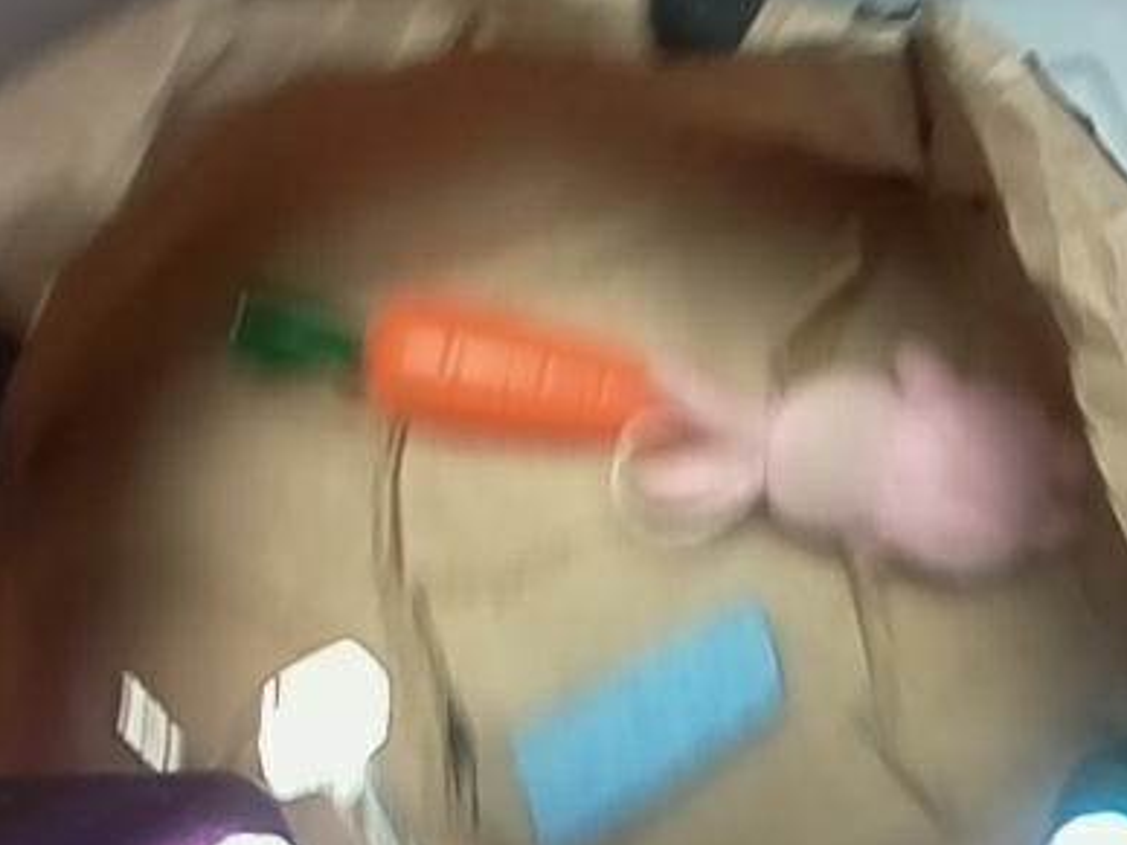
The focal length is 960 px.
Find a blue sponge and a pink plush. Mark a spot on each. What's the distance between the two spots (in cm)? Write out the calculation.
Blue sponge: pixel (649, 724), depth ≈ 22.2 cm
Pink plush: pixel (910, 457), depth ≈ 20.6 cm
Gap in the image plane ≈ 8.3 cm
Depth gap = 22.2 - 20.6 = 1.6 cm
Straight-line distance = √(gap in the image plane² + depth gap²) = √(8.3² + 1.6²) = 8.5 cm
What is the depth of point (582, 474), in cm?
23.7
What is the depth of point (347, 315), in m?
0.233
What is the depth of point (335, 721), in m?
0.230
